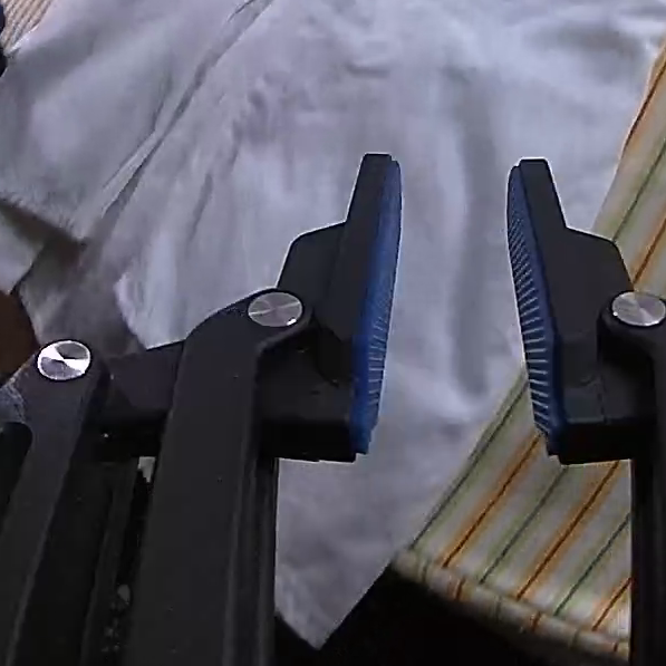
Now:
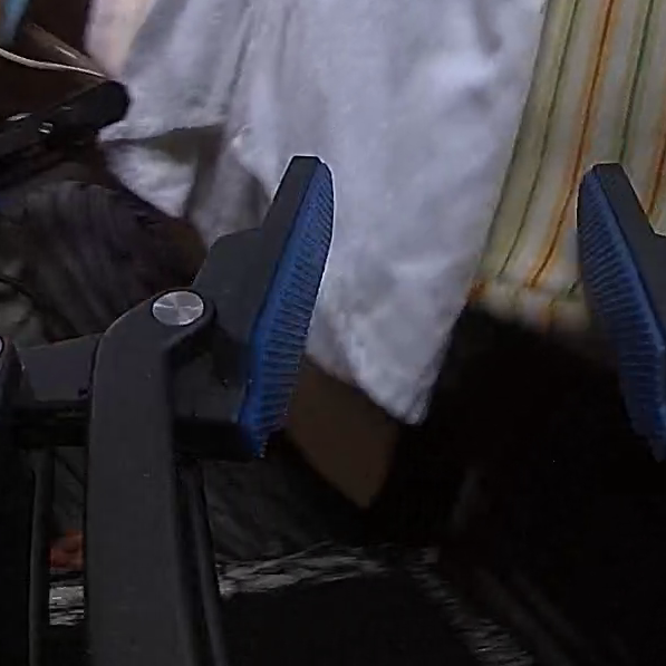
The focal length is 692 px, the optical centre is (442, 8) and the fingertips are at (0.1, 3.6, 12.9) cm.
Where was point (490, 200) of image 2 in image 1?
[433, 506]
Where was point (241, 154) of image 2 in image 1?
[123, 303]
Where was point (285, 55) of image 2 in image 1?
[198, 229]
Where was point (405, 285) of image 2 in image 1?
[343, 559]
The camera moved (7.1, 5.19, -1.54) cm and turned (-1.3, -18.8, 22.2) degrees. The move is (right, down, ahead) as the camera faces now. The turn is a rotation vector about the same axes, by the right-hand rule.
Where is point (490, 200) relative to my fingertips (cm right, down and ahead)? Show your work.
Same point in image 1: (433, 506)
Lens distortion: too large to triangulate
Depth by eye ≈ 11.8 cm
Right of the camera = (x - centre x) × depth / focal length = (490 - 442) × 11.8 / 692 = 0.8 cm
Down from the camera = (y - centre y) × depth / focal length = (200 - 8) × 11.8 / 692 = 3.3 cm
Offset = (right, down, depth) - fingertips = (0.8, 3.3, 11.8) - (0.1, 3.6, 12.9) = (0.7, -0.3, -1.1) cm
Between the fingers? yes
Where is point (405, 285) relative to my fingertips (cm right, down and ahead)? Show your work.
Same point in image 1: (343, 559)
Lens distortion: too large to triangulate
Depth by eye ≈ 12.2 cm
Right of the camera ≈ -0.7 cm
Down from the camera ≈ 5.2 cm
Offset = (right, down, depth) - fingertips = (-0.7, 5.2, 12.2) - (0.1, 3.6, 12.9) = (-0.8, 1.6, -0.7) cm
Between the fingers? maybe
